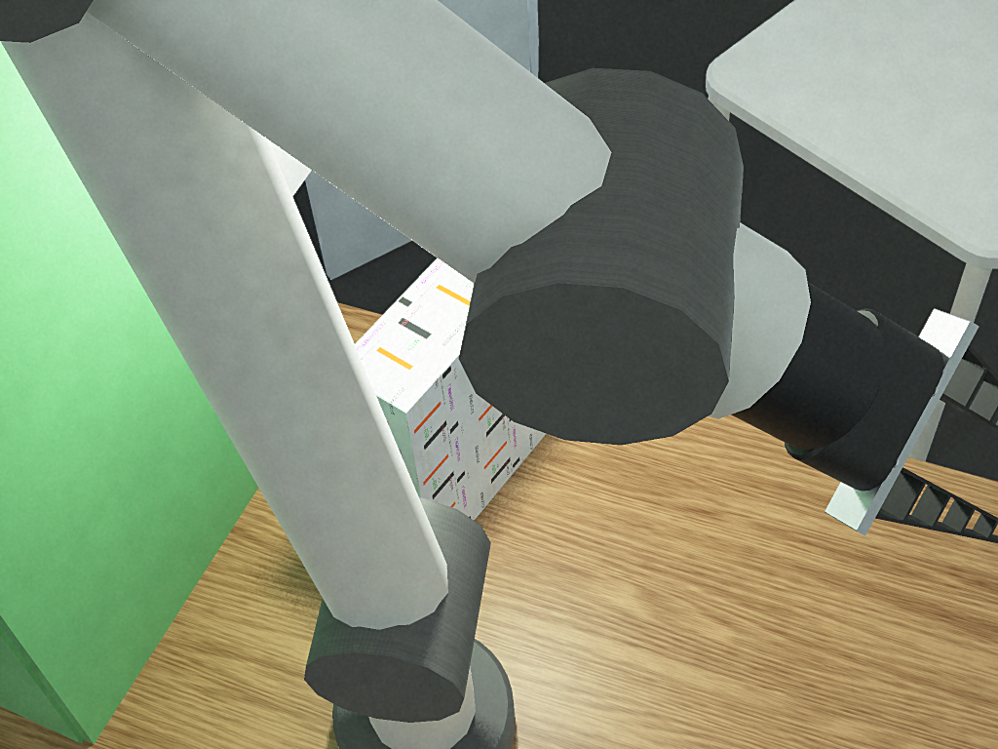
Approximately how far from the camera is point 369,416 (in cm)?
69.3

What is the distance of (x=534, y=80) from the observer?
502mm

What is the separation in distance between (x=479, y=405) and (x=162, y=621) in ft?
0.93

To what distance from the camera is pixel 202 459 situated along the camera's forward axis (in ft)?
3.38

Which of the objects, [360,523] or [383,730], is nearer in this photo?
[360,523]

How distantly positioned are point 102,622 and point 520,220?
1.963ft

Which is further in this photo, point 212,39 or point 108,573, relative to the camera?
point 108,573

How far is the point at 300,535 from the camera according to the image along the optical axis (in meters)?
0.73

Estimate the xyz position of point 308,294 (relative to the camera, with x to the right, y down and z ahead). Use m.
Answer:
(-0.081, -0.034, 0.615)

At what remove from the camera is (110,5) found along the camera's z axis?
452 mm

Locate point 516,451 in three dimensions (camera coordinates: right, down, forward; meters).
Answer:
(0.013, 0.059, 1.112)

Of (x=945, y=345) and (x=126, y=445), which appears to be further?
(x=126, y=445)

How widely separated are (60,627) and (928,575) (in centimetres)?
61.1

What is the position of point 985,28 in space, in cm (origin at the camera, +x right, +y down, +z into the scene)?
(59.4, -42.1, 176.3)

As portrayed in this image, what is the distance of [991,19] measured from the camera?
1772 mm

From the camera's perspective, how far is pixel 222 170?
540 millimetres

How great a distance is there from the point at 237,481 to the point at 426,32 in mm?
676

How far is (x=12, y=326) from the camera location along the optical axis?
2.548ft

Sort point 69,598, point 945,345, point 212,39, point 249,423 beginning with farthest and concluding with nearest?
point 69,598 → point 249,423 → point 945,345 → point 212,39

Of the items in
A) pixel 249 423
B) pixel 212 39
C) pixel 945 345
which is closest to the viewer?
pixel 212 39

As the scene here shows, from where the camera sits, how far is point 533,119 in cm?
48.7

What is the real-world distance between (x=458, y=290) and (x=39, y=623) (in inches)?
13.49

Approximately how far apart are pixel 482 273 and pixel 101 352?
0.43 m
